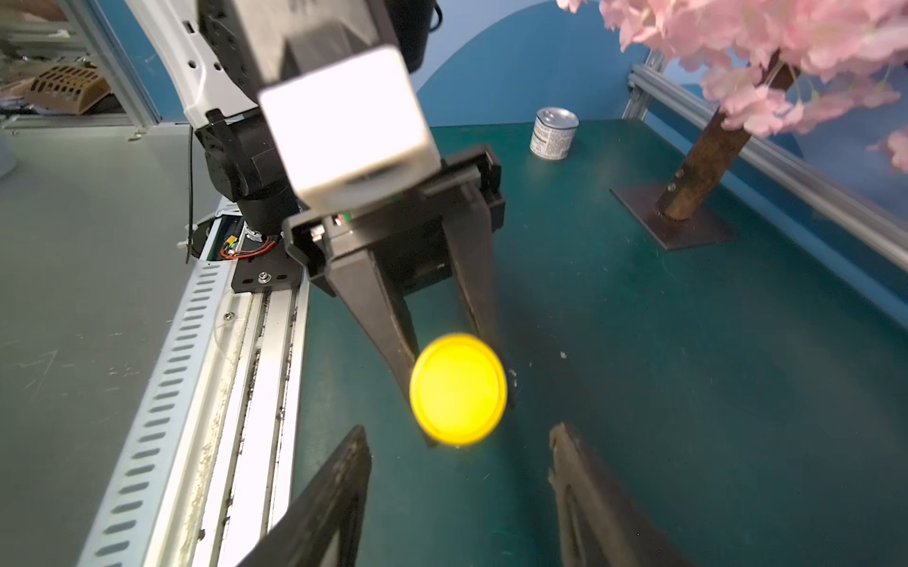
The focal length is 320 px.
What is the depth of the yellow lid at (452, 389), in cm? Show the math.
Actual size ≈ 3.3 cm
Edges: (410, 389), (506, 389)
Apparent size = 506 − 410 = 96 px
Distance = focal length × actual size / apparent size = 320 × 3.3 / 96 = 11.0 cm
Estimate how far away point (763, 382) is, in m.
0.341
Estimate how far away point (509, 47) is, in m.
0.605
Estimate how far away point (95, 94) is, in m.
0.594
